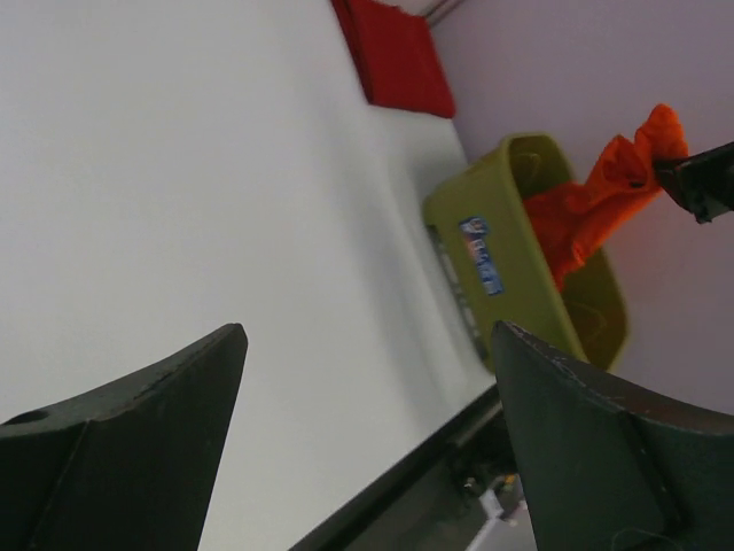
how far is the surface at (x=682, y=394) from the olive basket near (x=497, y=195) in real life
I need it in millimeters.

501

